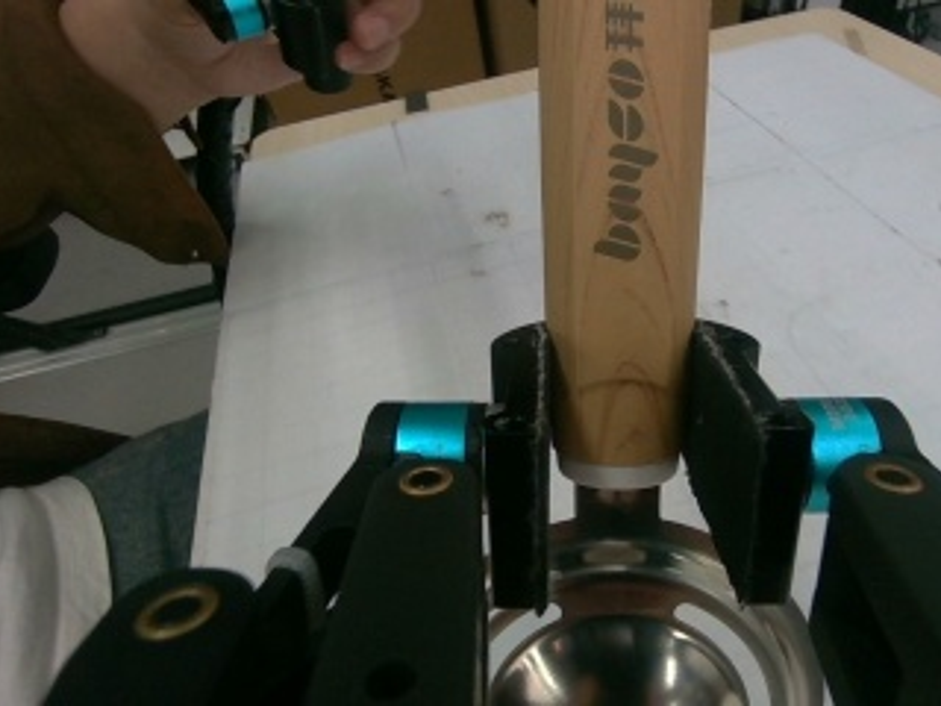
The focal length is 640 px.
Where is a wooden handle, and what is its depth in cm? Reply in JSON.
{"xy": [624, 48], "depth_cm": 7.7}
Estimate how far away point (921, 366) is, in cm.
28.3
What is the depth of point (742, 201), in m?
0.392
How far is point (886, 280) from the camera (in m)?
0.326
